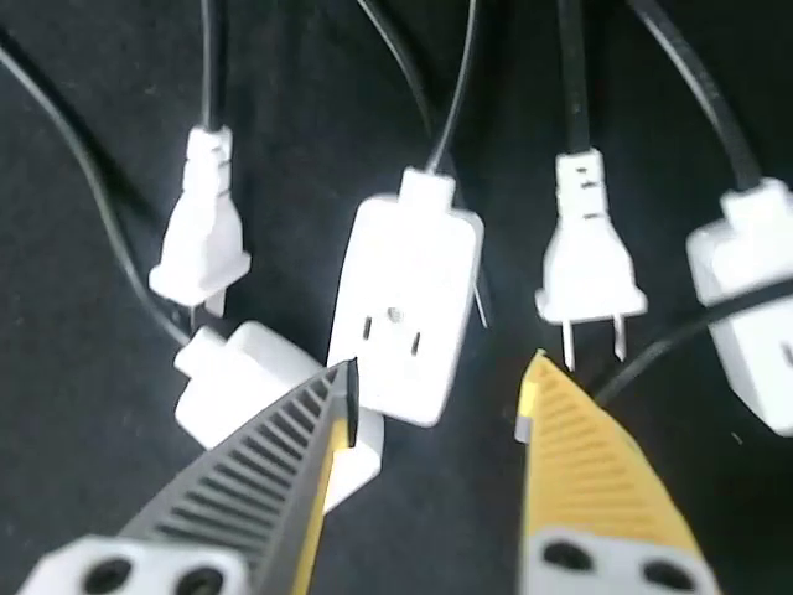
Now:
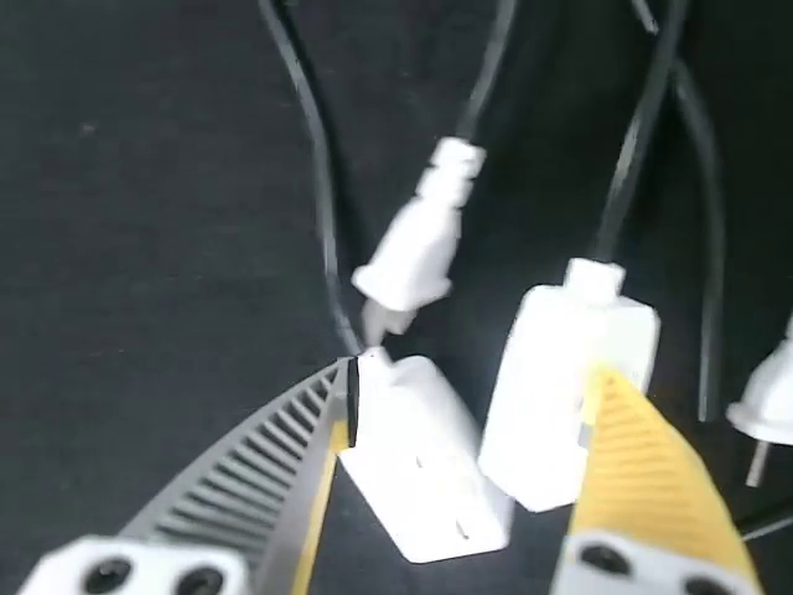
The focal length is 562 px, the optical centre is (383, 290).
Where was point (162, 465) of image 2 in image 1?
[71, 494]
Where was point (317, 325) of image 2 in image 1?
[150, 332]
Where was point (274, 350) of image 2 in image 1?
[121, 365]
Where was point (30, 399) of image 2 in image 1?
out of view
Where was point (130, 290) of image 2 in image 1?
out of view
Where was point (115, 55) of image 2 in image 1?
out of view
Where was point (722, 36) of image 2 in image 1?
out of view
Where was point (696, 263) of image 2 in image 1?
[467, 171]
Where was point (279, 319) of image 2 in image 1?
[114, 336]
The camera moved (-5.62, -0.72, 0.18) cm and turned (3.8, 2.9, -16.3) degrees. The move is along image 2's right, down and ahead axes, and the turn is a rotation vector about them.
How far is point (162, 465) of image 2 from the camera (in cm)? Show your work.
Match in image 1: (71, 494)
Lens distortion: small
Corrected for the turn = (71, 494) rotated by (-3.8, -2.9, 16.3) degrees = (-28, 438)
Disparity in x = -28 - 162 = -190 px
Pixels from centre = -28 - 383 = -411 px
Depth = (focal length * move right - pixels from centre * move ahead) / disparity = (562 * (-5.62) - (-411) * 0.18) / (-190) = (-3158.44 - (-73.98)) / (-190) = -3084.46 / (-190) = 16.2 cm
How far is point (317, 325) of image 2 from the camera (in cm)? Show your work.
Match in image 1: (150, 332)
Lens distortion: small
Corrected for the turn = (150, 332) rotated by (-3.8, -2.9, 16.3) degrees = (108, 297)
Disparity in x = 108 - 317 = -209 px
Pixels from centre = 108 - 383 = -275 px
Depth = (focal length * move right - pixels from centre * move ahead) / disparity = (562 * (-5.62) - (-275) * 0.18) / (-209) = (-3158.44 - (-49.5)) / (-209) = -3108.94 / (-209) = 14.9 cm
